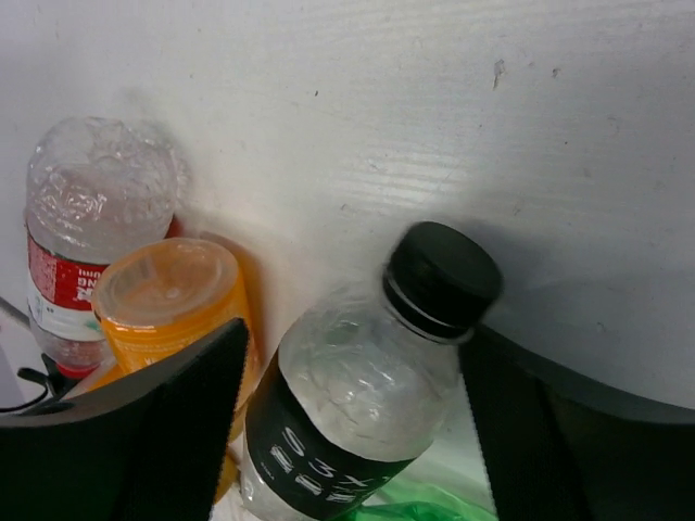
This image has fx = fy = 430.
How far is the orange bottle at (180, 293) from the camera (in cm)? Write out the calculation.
Actual size ≈ 5.8 cm
Endpoints: (101, 323), (239, 272)
Apparent size = √((239 − 101)² + (323 − 272)²) = 147 px
Depth = focal length × actual size ÷ apparent size = 430 × 5.8 ÷ 147 = 17.0 cm
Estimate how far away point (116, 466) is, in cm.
6.7
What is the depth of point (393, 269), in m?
0.125
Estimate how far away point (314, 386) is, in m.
0.131
